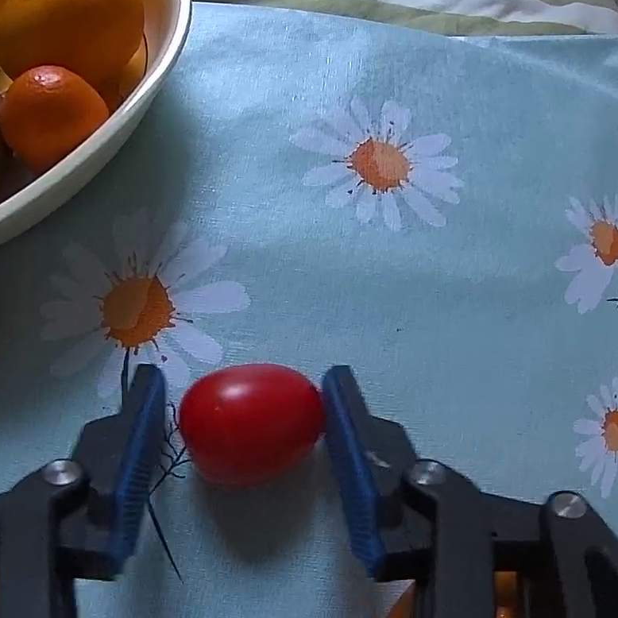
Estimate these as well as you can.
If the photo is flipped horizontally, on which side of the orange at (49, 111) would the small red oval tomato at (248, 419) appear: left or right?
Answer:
left
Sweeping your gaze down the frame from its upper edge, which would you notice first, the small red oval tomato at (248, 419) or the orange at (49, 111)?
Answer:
the orange
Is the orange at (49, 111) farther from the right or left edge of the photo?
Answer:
right
